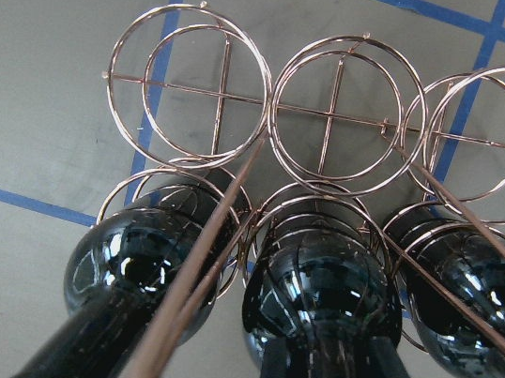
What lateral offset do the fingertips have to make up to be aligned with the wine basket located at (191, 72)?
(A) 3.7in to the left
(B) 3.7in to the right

(A)

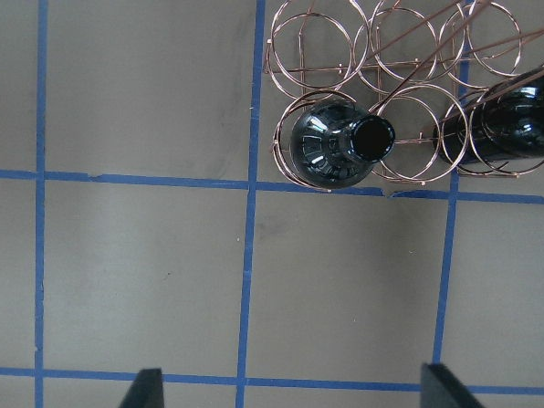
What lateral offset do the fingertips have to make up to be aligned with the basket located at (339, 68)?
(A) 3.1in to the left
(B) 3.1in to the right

(B)

